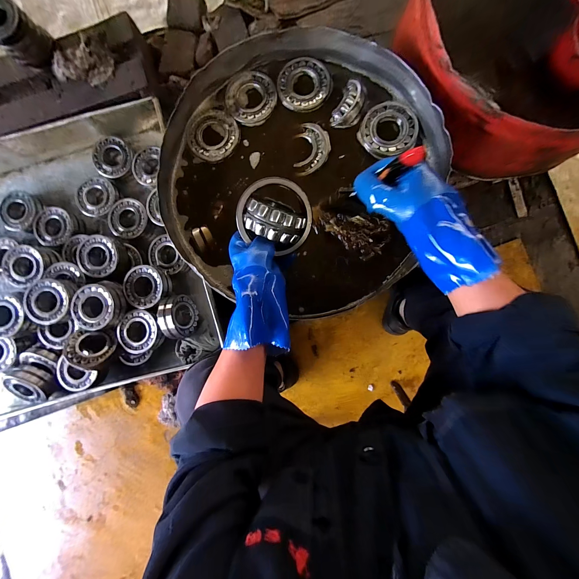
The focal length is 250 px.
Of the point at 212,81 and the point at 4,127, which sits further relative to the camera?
the point at 4,127

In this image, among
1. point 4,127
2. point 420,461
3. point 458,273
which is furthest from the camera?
point 4,127

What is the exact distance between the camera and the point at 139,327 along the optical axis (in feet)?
2.037

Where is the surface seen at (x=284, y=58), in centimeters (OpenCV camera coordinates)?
(-1.1, -48.4, 51.5)

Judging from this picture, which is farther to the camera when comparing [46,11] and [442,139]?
[46,11]

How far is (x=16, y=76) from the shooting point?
2.261 feet

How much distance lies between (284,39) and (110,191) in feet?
1.783

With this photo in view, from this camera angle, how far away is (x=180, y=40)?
761 mm

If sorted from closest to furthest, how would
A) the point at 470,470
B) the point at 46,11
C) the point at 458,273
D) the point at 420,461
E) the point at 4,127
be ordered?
the point at 470,470, the point at 420,461, the point at 458,273, the point at 4,127, the point at 46,11

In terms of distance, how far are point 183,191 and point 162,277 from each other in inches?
8.75

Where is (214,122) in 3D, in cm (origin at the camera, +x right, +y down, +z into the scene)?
(-15.8, -34.9, 51.4)

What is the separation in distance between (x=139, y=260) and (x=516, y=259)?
1.072 m

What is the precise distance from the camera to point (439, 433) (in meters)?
0.247

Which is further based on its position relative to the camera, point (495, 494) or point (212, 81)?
point (212, 81)

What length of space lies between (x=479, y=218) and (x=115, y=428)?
1.298m

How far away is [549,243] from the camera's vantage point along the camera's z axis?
2.350 ft

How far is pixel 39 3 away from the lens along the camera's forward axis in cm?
76.8

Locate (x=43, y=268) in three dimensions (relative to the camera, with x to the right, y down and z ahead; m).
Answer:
(-0.603, -0.052, 0.603)

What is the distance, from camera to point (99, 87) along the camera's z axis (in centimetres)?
67.0

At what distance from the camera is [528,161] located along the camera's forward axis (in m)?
0.516

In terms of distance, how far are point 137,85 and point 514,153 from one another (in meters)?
0.939

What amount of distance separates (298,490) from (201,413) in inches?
5.20

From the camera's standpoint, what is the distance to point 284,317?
0.341 meters
